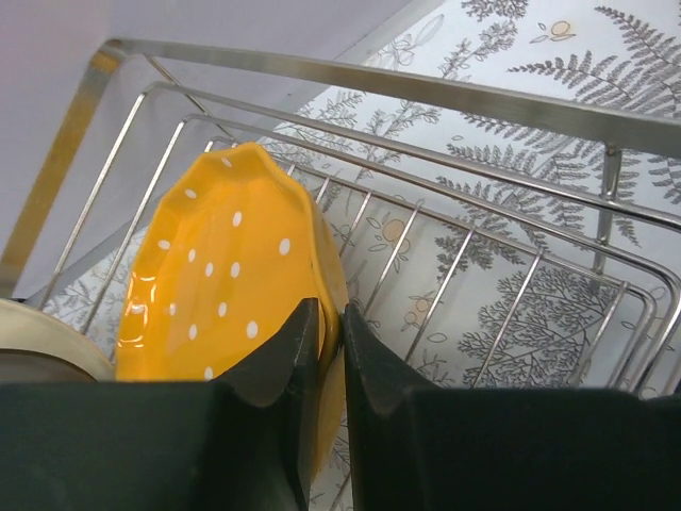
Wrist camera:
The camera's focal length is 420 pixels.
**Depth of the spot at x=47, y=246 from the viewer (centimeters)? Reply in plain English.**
The spot at x=47, y=246 sits 38.4 centimeters from the camera.

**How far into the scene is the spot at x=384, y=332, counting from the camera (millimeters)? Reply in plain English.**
The camera sees the spot at x=384, y=332 at a depth of 219 millimeters.

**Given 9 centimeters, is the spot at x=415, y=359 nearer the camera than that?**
no

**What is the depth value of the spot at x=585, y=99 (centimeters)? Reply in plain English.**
Along the camera's viewing axis, the spot at x=585, y=99 is 18.7 centimeters out.

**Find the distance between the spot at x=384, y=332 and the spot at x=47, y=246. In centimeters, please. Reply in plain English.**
As the crow flies, the spot at x=384, y=332 to the spot at x=47, y=246 is 34.0 centimeters.

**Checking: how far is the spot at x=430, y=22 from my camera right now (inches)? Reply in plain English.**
The depth of the spot at x=430, y=22 is 9.3 inches.

